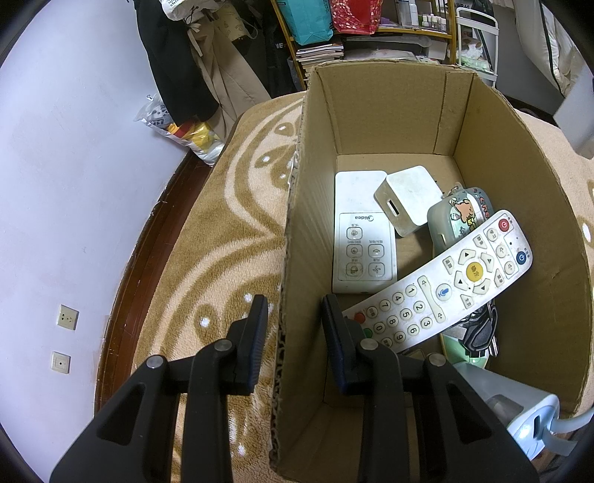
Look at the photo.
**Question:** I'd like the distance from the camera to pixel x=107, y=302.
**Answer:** approx. 72.5 centimeters

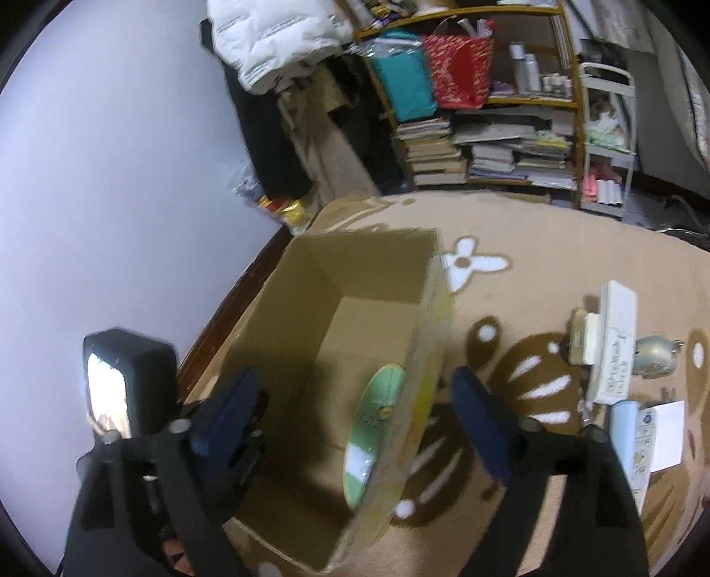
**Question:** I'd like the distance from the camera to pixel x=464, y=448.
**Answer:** approx. 18.7 centimeters

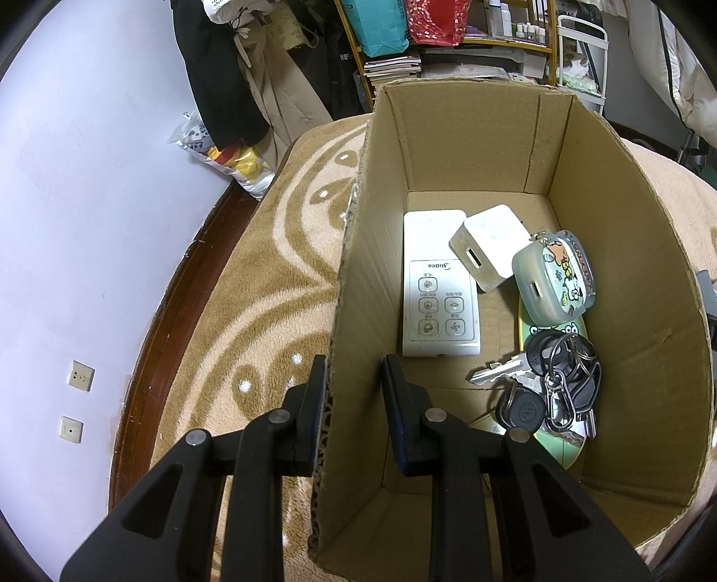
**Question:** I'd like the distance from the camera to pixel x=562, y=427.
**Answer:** approx. 10.8 centimeters

